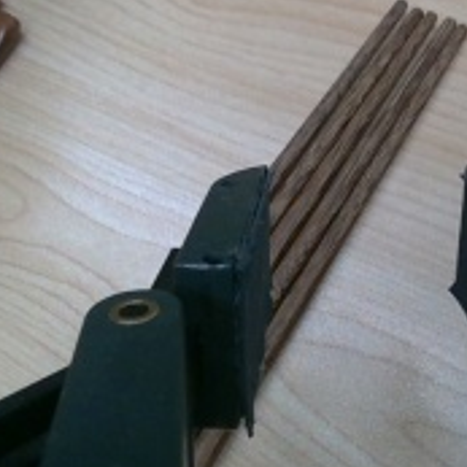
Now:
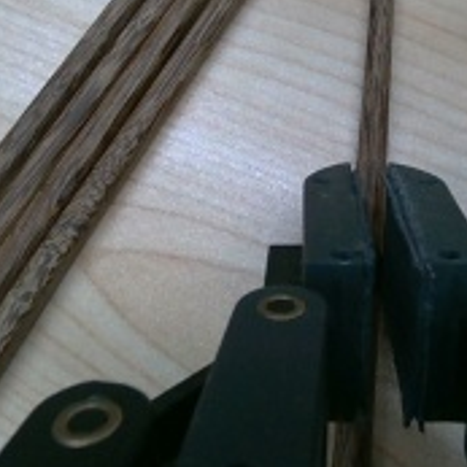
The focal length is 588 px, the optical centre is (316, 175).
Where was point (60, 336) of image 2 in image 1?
hidden
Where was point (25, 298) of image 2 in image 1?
hidden
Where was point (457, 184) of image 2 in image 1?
out of view
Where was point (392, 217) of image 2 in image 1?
on the gripper
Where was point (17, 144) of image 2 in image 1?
hidden
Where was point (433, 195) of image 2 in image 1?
on the gripper
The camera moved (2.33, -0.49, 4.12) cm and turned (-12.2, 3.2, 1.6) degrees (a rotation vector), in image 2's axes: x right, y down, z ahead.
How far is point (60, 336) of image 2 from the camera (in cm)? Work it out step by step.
In image 1: hidden, so can't triangulate
Estimated depth ≈ 10.9 cm
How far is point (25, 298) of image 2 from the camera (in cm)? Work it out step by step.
In image 1: hidden, so can't triangulate
Estimated depth ≈ 10.6 cm
